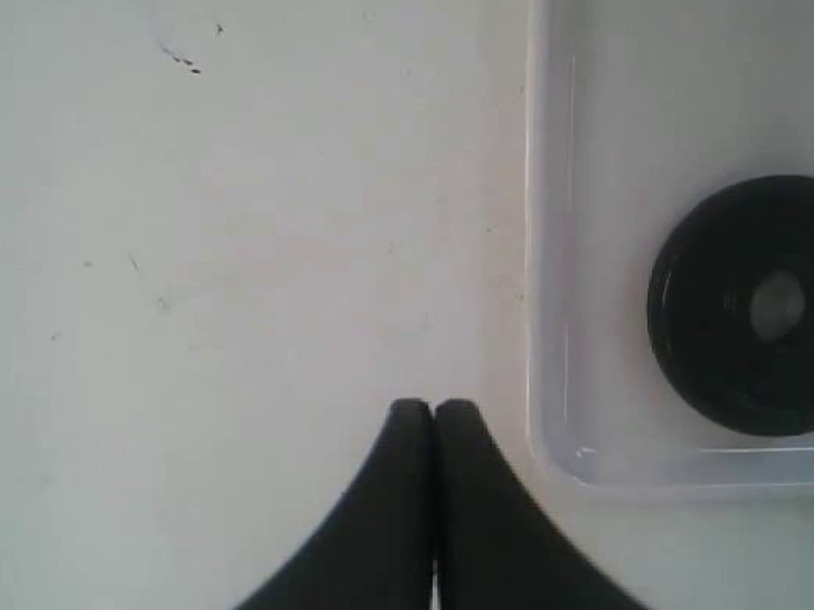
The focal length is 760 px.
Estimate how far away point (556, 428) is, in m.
0.276
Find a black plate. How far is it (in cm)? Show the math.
Pixel: (782, 304)
Endpoints: (779, 176), (779, 434)
Size in pixels = 434 − 176 = 258 px
Physical size ≈ 8.9 cm
Distance from the camera = focal length × physical size / size in pixels = 760 × 8.9 / 258 = 26.2 cm
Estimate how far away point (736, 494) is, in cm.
28.1
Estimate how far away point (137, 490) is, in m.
0.262
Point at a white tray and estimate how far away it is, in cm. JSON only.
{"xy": [551, 224], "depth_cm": 27.2}
